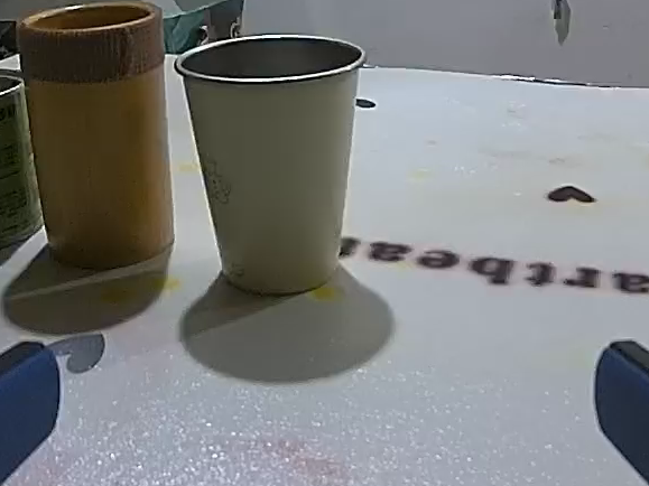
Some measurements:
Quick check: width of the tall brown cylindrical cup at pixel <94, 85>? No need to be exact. 7 cm
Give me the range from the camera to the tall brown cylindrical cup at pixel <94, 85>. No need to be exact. 37 cm
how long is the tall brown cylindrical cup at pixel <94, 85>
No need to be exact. 13 cm
